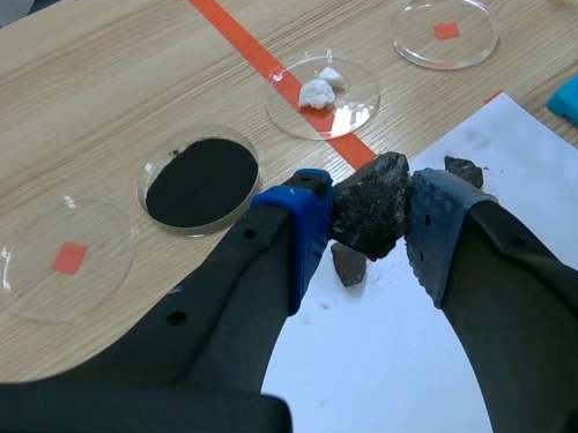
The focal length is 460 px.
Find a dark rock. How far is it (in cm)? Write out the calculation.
Position in the image: (372, 200)
Edges: (332, 204), (408, 206)
Apparent span = √((408 - 332)² + (206 - 204)²) = 76 px
True span ≈ 2.5 cm
Depth = focal length · true span / apparent span = 460 · 2.5 / 76 = 15.1 cm
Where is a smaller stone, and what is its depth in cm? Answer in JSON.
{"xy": [349, 261], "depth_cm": 26.7}
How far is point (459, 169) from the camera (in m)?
0.294
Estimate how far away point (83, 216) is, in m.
0.320
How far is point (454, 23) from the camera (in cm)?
39.4
